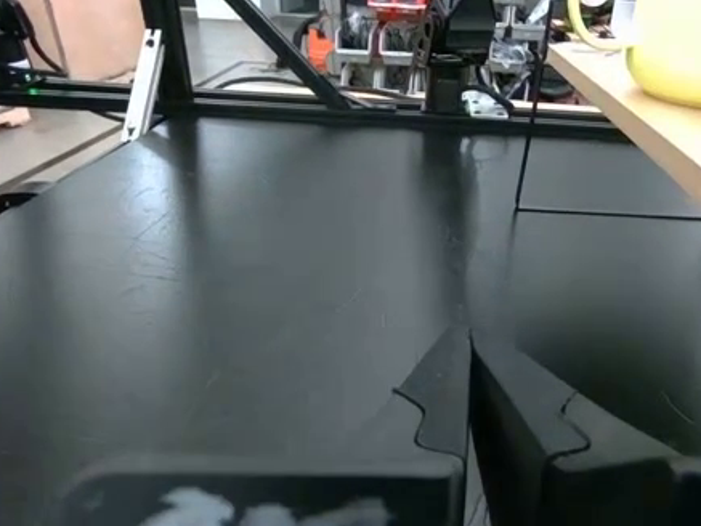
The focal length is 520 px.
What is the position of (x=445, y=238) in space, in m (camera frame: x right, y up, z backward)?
(0.082, 0.021, -0.436)

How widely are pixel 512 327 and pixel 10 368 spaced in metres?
0.30

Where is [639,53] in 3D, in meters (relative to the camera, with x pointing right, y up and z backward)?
(0.149, 0.108, -0.247)

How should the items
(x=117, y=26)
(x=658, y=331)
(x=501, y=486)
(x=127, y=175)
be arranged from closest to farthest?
(x=501, y=486)
(x=658, y=331)
(x=127, y=175)
(x=117, y=26)

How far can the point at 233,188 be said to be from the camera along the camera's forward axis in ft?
1.72

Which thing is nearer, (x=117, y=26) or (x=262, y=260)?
(x=262, y=260)

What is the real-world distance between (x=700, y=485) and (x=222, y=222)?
0.46m

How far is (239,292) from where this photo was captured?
1.211 ft

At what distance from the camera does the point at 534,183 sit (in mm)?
543

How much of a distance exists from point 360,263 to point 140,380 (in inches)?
6.80

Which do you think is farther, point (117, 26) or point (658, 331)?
point (117, 26)

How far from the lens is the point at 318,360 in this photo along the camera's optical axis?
30.9 cm

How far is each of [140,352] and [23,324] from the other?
0.08 metres

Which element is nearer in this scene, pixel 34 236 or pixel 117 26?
pixel 34 236

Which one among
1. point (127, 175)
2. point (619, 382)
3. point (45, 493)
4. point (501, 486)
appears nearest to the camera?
point (501, 486)

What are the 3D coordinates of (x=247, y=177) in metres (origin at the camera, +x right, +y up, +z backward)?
(-0.105, 0.090, -0.553)

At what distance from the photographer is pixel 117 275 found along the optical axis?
0.39 m

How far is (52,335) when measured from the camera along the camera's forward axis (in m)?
0.33

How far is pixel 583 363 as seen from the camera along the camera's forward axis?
30.0 centimetres

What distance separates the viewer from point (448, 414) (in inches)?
2.58

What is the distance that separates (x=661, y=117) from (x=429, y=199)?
290mm

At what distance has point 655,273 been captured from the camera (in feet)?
1.27

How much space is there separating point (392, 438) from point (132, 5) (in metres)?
4.29
